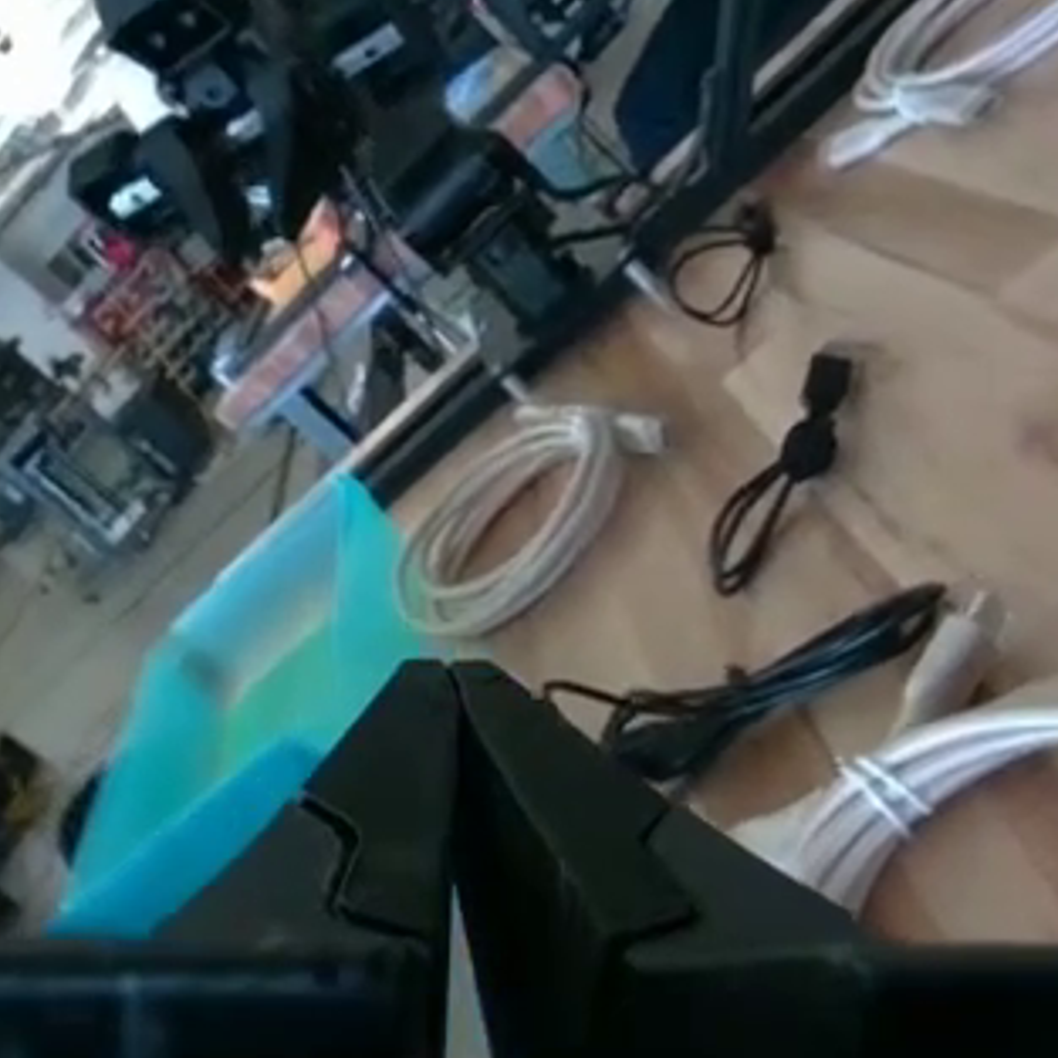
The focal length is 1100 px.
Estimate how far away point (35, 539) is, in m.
5.272
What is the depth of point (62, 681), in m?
4.924
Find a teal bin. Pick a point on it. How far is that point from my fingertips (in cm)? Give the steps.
Where the fingertips would meet: at (473, 721), depth ~ 11.0 cm
Teal bin: at (272, 660), depth ~ 73.9 cm
Ahead = object depth - fingertip depth = 73.9 - 11.0 = 62.9 cm
Right of the fingertips ~ -7.7 cm
Down from the fingertips ~ 6.9 cm
Distance = sqrt(ahead**2 + right**2 + down**2) = sqrt(62.9**2 + (-7.7)**2 + 6.9**2) = 63.7 cm
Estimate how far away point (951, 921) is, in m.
0.258
